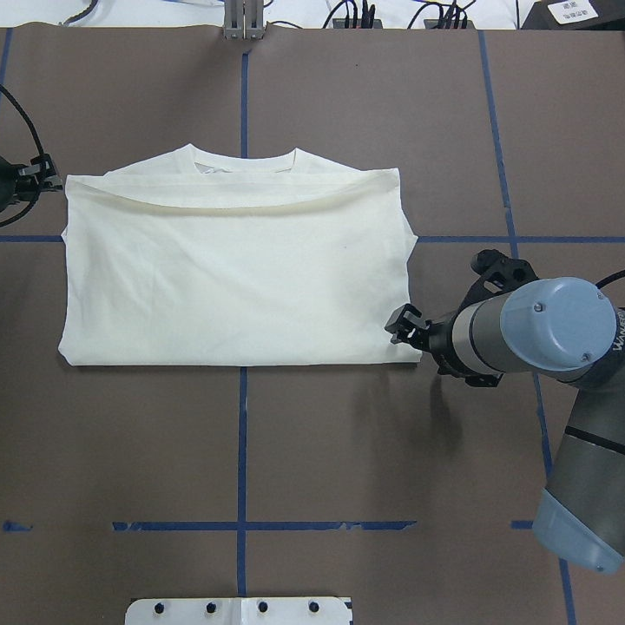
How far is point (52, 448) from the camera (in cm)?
78.9
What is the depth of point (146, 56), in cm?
102.3
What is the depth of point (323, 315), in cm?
84.1
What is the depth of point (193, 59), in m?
1.020
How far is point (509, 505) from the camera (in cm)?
76.8
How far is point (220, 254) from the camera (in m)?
0.885
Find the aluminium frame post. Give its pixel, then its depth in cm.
(243, 19), 99.1 cm
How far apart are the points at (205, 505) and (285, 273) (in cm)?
33.4
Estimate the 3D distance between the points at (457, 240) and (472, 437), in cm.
29.0
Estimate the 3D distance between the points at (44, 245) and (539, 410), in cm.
73.4
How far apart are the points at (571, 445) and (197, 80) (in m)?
0.780
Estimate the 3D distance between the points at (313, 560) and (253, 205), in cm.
49.5
